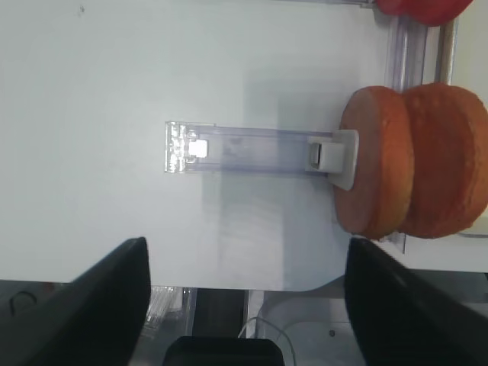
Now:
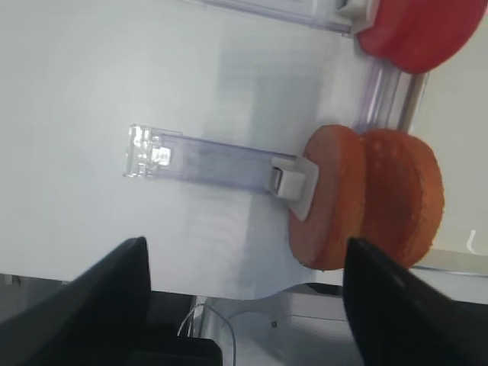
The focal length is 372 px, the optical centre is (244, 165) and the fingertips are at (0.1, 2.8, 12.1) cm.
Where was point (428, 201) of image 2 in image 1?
[481, 144]
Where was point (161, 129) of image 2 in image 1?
[194, 122]
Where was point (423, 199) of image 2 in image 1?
[475, 142]
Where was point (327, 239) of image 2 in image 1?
[377, 198]
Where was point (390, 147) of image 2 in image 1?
[430, 100]
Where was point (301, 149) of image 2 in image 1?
[336, 124]
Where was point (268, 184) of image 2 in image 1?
[307, 163]
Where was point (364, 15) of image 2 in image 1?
out of view
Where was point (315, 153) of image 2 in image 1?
[352, 121]
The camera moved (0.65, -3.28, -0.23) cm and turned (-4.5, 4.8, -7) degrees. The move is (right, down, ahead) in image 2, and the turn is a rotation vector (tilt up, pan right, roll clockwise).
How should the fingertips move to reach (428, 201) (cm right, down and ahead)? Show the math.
In image 1: (481, 144)
Lens distortion: small
Without the rotation = (481, 144) rotated by (4.5, -4.8, 7) degrees = (443, 142)
Disparity in y = 142 − 201 = -59 px
Pixels from centre = 142 − 165 = -23 px
Depth = (focal length × move down − pixels from centre × move ahead) / disparity = (372 × (-3.28) − (-23) × (-0.23)) / (-59) = (-1220.16 − 5.29) / (-59) = -1225.45 / (-59) = 20.8 cm
Right of the camera = (x − centre x) × depth / focal length = (428 − 244) × 20.8 / 372 = 10.3 cm
Down from the camera = (y − centre y) × depth / focal length = (201 − 165) × 20.8 / 372 = 2.0 cm
Offset = (right, down, depth) − fingertips = (10.3, 2.0, 20.8) − (0.1, 2.8, 12.1) = (10.2, -0.8, 8.7) cm
Would the fingertips close on that exact spot? no
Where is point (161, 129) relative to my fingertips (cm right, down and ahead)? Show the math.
In image 1: (194, 122)
Lens distortion: small
Without the rotation = (194, 122) rotated by (4.5, -4.8, 7) degrees = (169, 83)
Disparity in y = 83 − 129 = -46 px
Pixels from centre = 83 − 165 = -82 px
Depth = (focal length × move down − pixels from centre × move ahead) / disparity = (372 × (-3.28) − (-82) × (-0.23)) / (-46) = (-1220.16 − 18.86) / (-46) = -1239.02 / (-46) = 26.9 cm
Right of the camera = (x − centre x) × depth / focal length = (161 − 244) × 26.9 / 372 = -6.0 cm
Down from the camera = (y − centre y) × depth / focal length = (129 − 165) × 26.9 / 372 = -2.6 cm
Offset = (right, down, depth) − fingertips = (-6.0, -2.6, 26.9) − (0.1, 2.8, 12.1) = (-6.1, -5.4, 14.8) cm
Would the fingertips close on that exact spot? no
